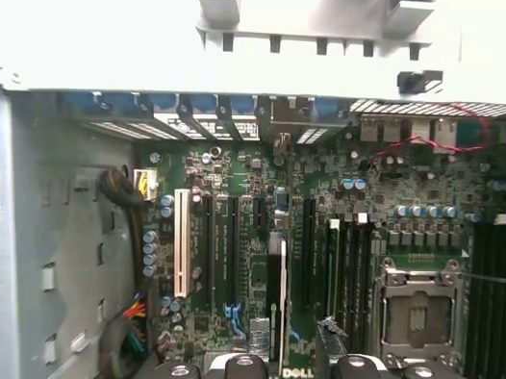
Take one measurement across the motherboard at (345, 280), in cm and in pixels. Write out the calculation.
True size ≈ 25.8 cm
Edges: (158, 293), (466, 273)
Size in the image = √((466 - 158)² + (293 - 273)²) = 309 px
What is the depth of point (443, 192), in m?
0.31
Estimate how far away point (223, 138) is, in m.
0.29
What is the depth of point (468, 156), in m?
0.31
